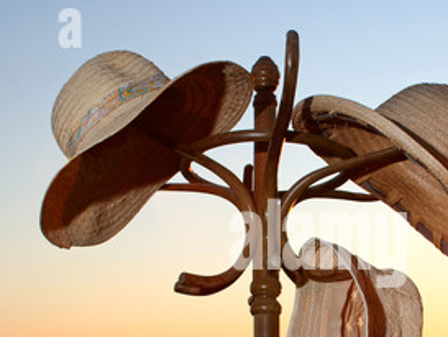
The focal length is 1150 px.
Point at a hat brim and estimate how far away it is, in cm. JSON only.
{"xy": [140, 153], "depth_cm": 188.7}
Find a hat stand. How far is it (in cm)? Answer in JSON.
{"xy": [269, 232], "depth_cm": 178.7}
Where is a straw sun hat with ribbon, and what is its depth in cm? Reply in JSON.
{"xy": [425, 180], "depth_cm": 194.9}
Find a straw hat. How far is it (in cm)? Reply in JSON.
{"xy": [348, 336], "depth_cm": 198.7}
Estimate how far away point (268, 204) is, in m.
1.792
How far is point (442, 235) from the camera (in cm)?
195.8
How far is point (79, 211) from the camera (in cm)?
187.7
